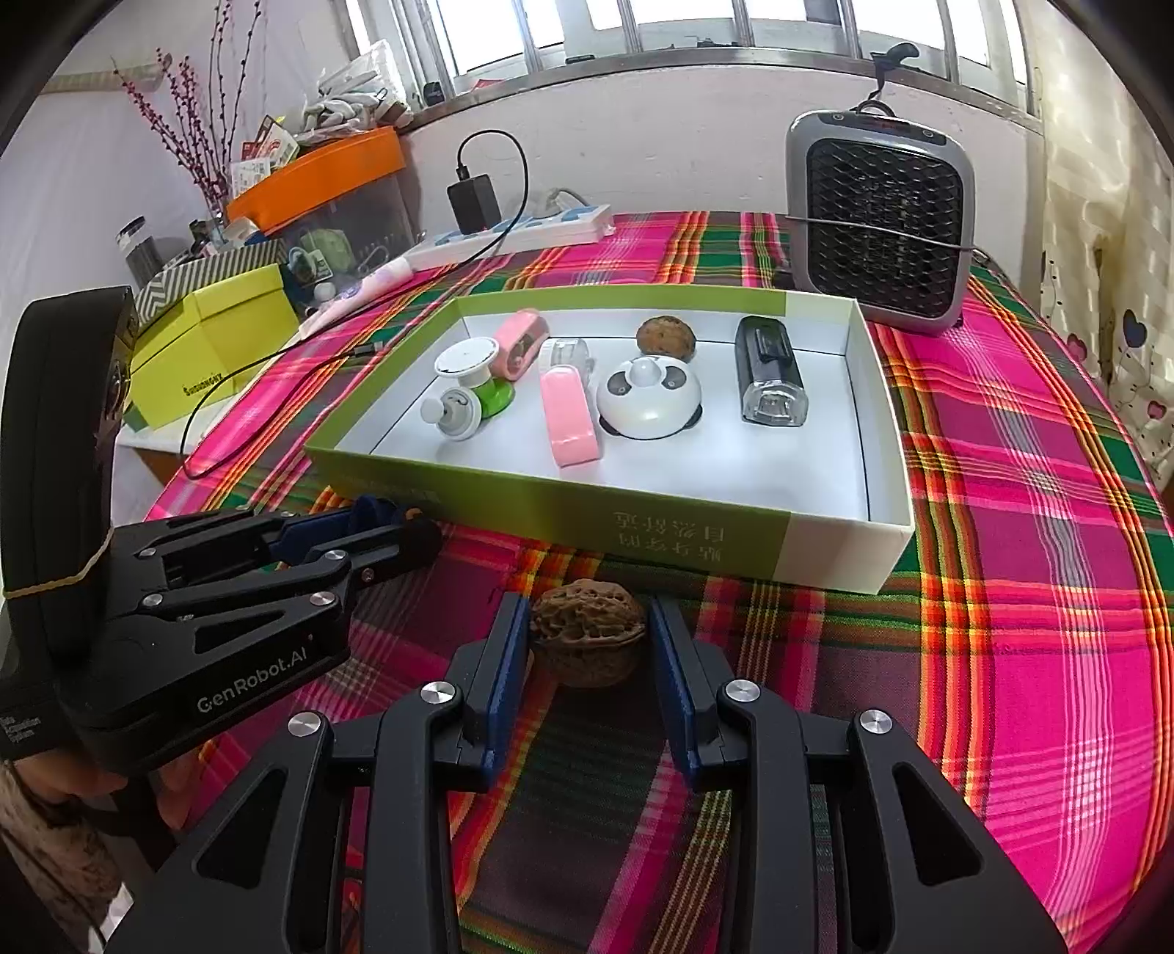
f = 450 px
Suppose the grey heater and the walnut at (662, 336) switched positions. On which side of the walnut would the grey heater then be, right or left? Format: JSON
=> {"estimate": "left"}
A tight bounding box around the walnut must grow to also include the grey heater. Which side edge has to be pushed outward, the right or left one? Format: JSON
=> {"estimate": "right"}
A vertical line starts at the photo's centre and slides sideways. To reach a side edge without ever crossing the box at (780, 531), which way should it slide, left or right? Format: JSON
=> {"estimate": "left"}
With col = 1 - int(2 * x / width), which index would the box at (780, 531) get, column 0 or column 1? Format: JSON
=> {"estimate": "column 0"}
